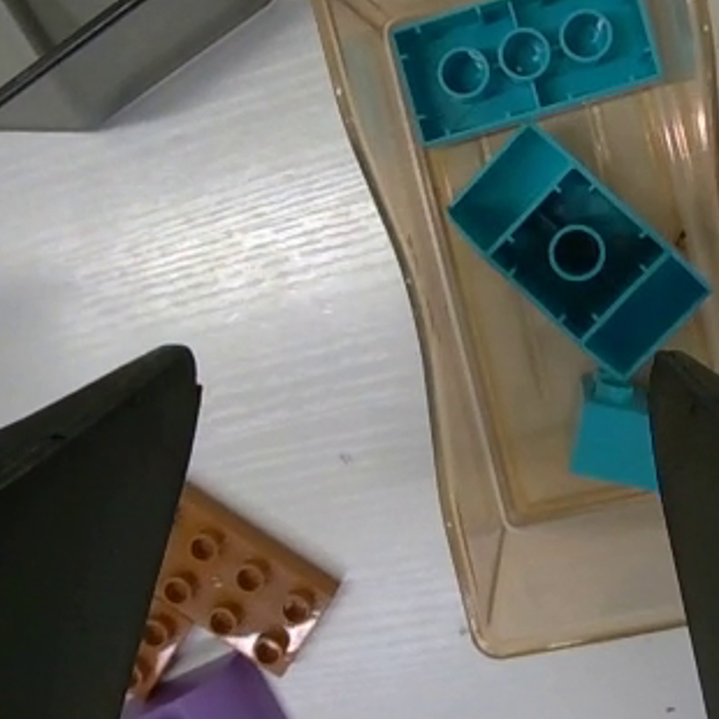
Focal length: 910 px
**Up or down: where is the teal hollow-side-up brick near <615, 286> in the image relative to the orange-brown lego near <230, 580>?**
Up.

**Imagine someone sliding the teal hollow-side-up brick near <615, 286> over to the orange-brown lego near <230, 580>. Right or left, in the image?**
Left.

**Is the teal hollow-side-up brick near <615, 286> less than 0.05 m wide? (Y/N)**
Y.

